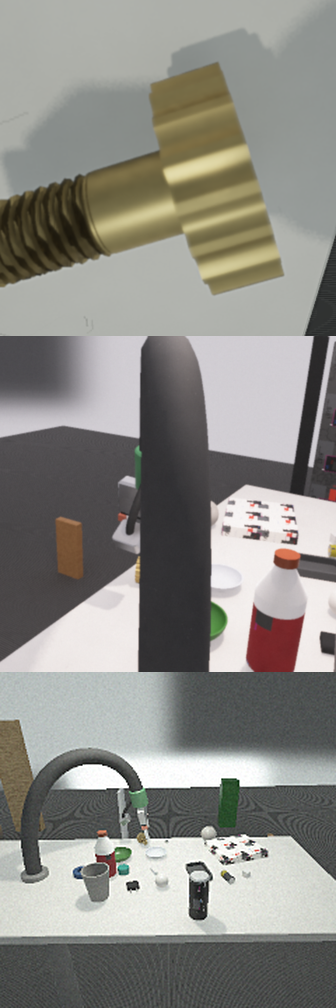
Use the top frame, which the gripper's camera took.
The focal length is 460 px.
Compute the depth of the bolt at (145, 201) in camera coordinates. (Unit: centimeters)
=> 9.3 cm
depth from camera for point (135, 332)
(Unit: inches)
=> 6.5 in
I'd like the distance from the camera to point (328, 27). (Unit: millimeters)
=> 107 mm
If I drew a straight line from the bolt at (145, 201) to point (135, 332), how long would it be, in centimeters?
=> 8.9 cm
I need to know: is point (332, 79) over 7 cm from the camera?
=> yes
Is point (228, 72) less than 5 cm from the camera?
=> no
